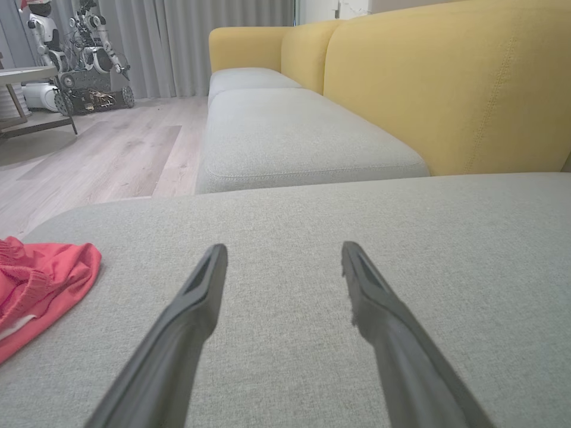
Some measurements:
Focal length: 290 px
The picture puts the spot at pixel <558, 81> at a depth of fifty-seven centimetres.
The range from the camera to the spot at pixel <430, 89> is seventy-four centimetres.
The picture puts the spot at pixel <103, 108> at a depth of two hundred seventy-seven centimetres.
